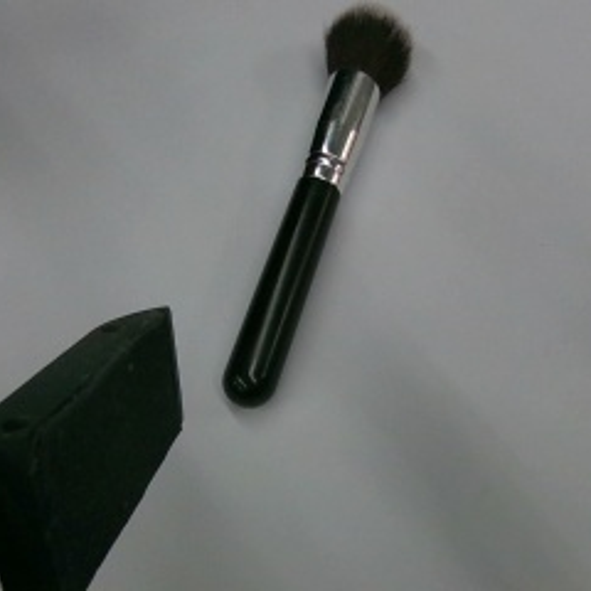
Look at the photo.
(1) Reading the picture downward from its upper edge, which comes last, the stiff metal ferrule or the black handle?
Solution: the black handle
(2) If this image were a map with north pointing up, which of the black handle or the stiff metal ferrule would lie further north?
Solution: the stiff metal ferrule
